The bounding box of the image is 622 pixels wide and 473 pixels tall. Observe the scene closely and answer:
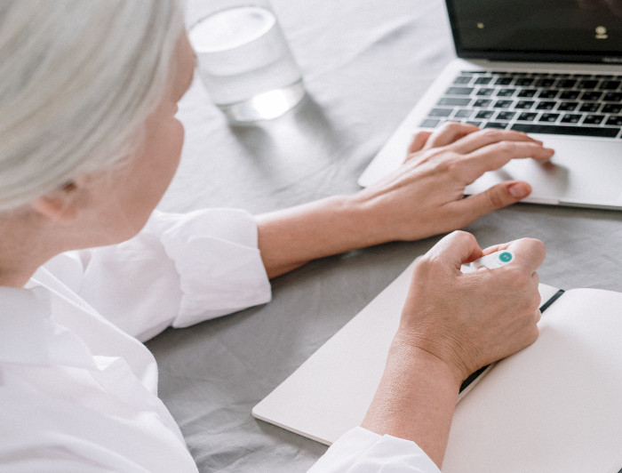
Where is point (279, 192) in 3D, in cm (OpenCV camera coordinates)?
(-4, -6, 96)

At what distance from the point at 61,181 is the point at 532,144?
0.52m

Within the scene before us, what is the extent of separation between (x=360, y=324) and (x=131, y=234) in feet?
0.80

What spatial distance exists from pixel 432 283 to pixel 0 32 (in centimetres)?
39

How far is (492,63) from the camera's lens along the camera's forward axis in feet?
3.32

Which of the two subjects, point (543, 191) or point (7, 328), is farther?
point (543, 191)

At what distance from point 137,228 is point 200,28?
0.60 meters

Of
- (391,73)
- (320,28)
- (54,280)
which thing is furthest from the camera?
(320,28)

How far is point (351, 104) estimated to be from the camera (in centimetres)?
110

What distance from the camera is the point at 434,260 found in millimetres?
648

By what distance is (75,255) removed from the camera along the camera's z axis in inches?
33.7

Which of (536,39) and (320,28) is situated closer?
(536,39)

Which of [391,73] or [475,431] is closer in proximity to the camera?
[475,431]

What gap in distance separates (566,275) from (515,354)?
12cm

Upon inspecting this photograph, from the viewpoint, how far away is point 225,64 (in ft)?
3.52

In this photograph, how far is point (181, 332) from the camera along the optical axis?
2.63ft

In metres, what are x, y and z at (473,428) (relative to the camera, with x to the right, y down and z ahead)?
(0.13, 0.15, 0.57)

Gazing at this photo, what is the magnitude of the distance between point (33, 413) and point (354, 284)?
0.36 m

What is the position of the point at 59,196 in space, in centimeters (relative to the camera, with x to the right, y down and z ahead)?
(-17, -3, 49)

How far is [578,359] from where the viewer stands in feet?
1.91

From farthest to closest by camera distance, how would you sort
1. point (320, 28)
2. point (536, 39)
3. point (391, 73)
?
point (320, 28) → point (391, 73) → point (536, 39)

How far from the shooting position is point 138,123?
0.47 m

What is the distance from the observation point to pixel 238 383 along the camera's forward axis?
0.70m
